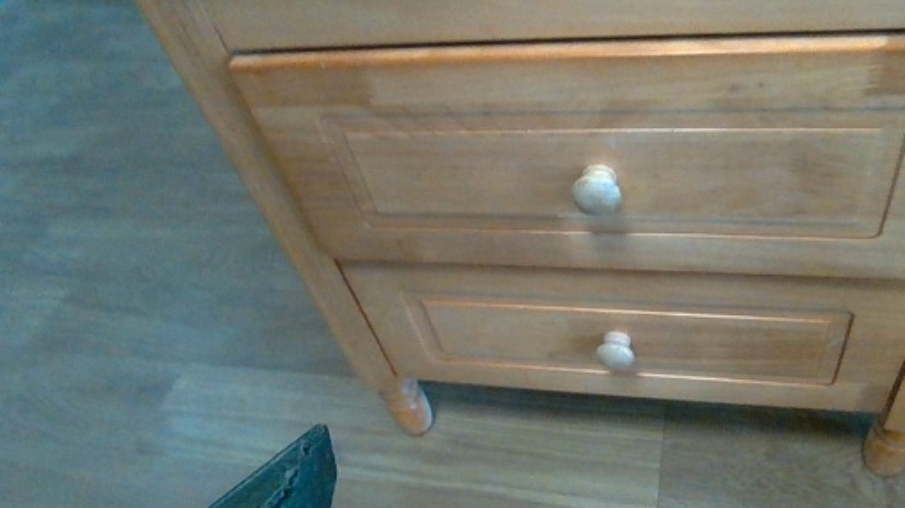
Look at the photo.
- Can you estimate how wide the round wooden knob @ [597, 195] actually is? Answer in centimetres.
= 2.4
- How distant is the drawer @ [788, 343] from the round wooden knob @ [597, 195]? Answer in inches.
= 7.4
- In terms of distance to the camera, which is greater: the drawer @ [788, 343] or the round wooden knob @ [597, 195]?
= drawer
